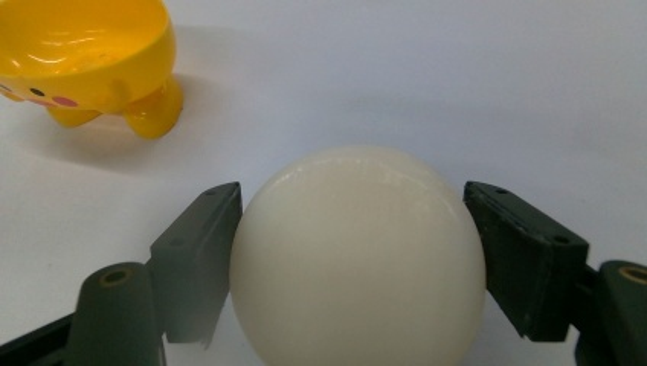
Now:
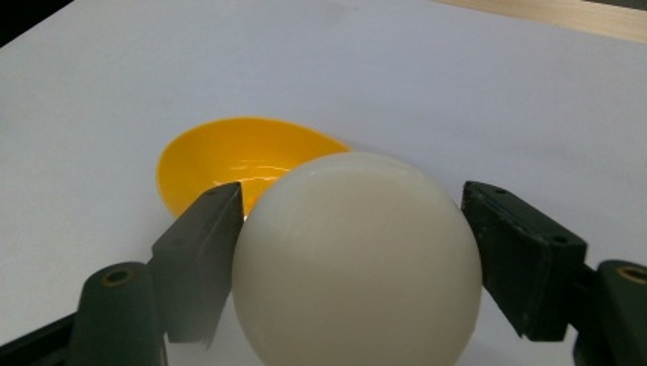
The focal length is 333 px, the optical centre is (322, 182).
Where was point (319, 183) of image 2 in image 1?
moved
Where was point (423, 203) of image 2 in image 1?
moved
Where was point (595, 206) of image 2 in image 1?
[404, 31]
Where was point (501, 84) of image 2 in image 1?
out of view
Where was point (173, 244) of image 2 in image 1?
on the gripper
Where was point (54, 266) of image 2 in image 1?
out of view
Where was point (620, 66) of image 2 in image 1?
out of view
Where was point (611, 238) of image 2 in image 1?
[413, 52]
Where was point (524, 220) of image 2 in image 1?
on the gripper
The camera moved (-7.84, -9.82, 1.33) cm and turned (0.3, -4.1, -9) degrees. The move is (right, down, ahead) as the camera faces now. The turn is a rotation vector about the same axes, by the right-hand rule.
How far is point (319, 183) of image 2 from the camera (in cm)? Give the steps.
Match in image 1: it moved, so can't triangulate
Depth: about 7.9 cm
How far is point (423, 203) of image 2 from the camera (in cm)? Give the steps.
Match in image 1: it moved, so can't triangulate
Depth: about 7.6 cm
